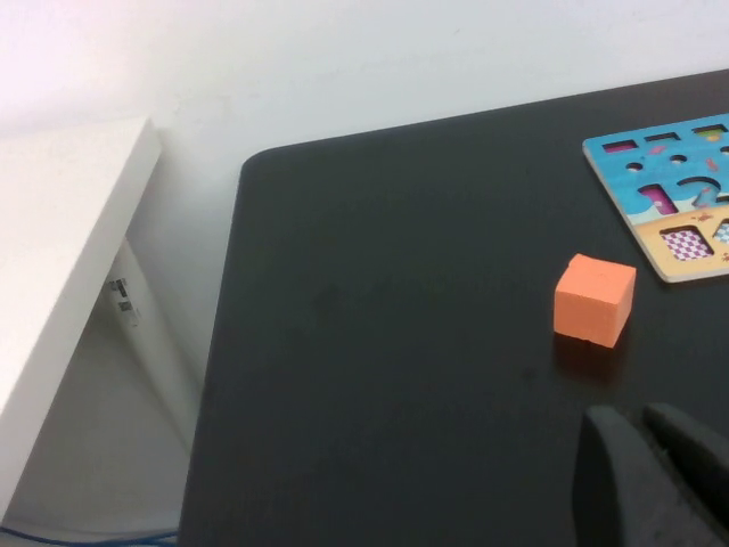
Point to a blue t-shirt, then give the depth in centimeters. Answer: can't see any blue t-shirt
